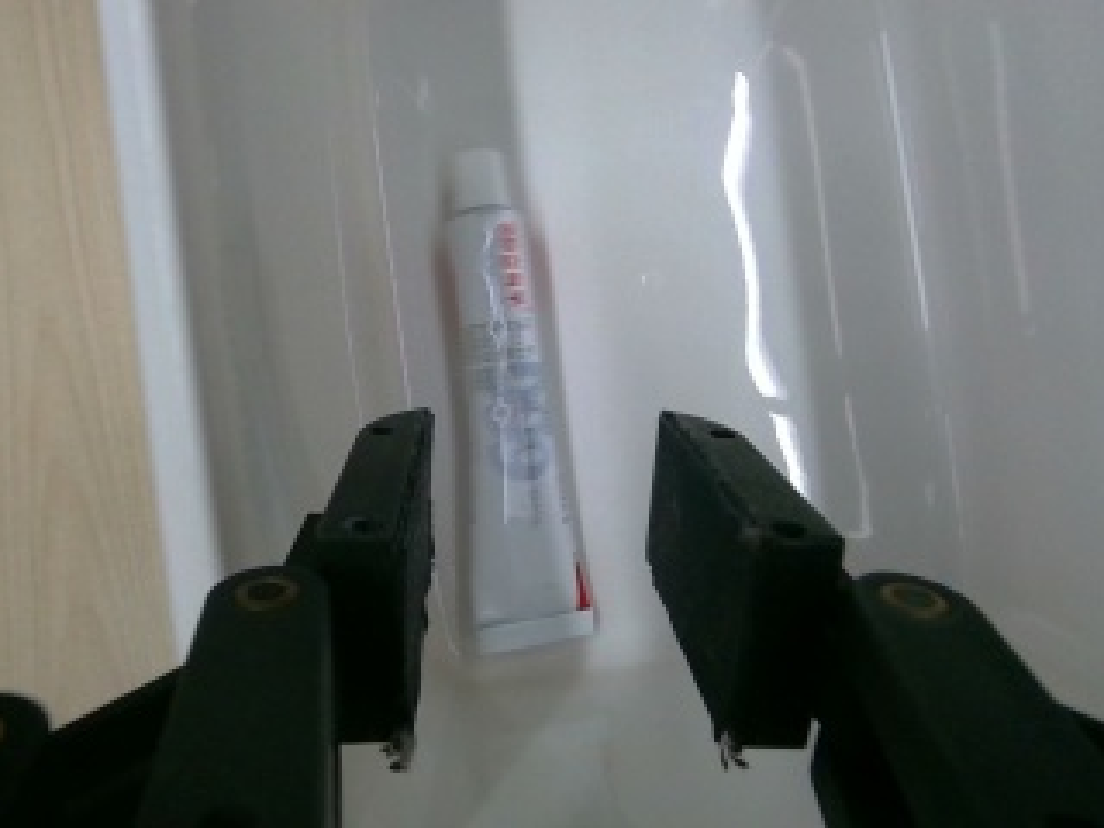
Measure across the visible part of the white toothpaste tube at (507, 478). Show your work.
True span ~ 14.0 cm
Edge pixels: (455, 171), (537, 647)
Span in the image = sqrt((537 - 455)**2 + (647 - 171)**2) = 483 px
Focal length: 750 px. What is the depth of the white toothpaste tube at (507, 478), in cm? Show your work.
Distance = focal length * true span / span in the image = 750 * 14.0 / 483 = 21.7 cm
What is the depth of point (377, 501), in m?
0.08
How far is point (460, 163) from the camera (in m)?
0.22
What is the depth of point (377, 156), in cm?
22.5
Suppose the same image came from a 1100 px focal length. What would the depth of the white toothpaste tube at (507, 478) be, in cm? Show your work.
Distance = focal length * true span / span in the image = 1100 * 14.0 / 483 = 31.9 cm
